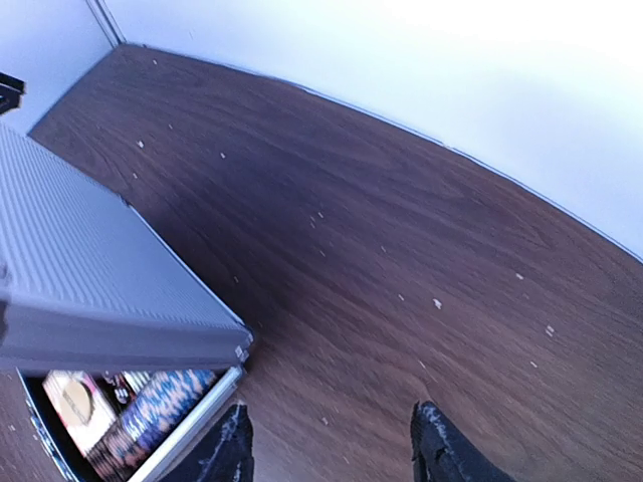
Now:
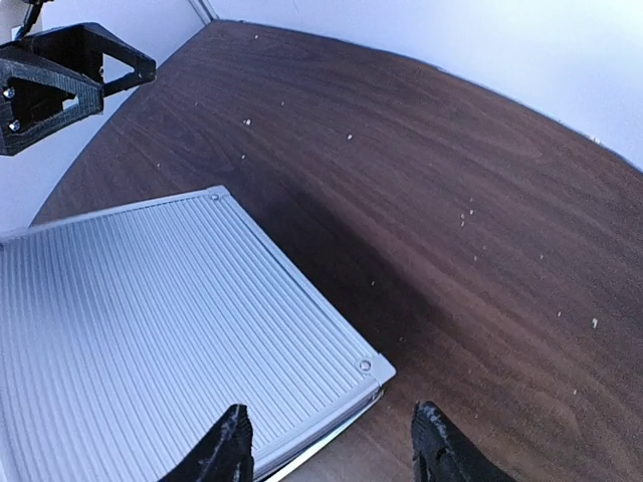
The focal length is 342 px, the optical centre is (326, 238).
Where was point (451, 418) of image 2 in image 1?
[309, 391]
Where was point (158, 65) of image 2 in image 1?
[68, 88]
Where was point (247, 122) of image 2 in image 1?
[140, 143]
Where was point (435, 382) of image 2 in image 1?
[292, 360]
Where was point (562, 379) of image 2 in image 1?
[408, 353]
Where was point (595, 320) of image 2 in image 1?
[439, 302]
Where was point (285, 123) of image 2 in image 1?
[171, 144]
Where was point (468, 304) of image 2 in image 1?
[317, 293]
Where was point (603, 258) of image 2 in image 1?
[445, 248]
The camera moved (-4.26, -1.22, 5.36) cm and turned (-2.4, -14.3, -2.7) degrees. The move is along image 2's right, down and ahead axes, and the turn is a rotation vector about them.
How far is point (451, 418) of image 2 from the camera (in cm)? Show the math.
In image 1: (309, 391)
Lens distortion: too large to triangulate
Depth by eye ≈ 20.7 cm
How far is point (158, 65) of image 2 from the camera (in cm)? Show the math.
In image 1: (68, 88)
Lens distortion: too large to triangulate
Depth by eye ≈ 59.3 cm
